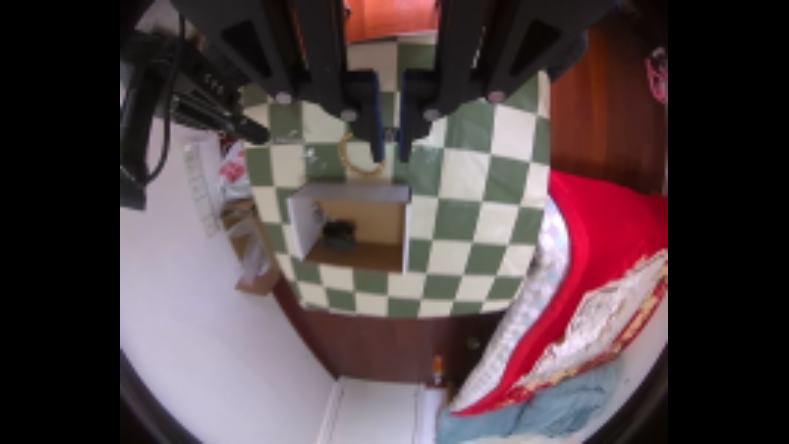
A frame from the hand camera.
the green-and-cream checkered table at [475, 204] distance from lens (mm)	325
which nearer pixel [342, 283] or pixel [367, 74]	pixel [367, 74]
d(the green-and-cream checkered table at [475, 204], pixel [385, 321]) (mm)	1083
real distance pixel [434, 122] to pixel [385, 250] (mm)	226
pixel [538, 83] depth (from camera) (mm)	222
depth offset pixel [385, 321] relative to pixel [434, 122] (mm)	875
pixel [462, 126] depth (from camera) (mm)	275
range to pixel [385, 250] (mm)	363
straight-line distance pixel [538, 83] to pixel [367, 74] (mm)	327
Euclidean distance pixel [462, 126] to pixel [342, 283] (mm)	388
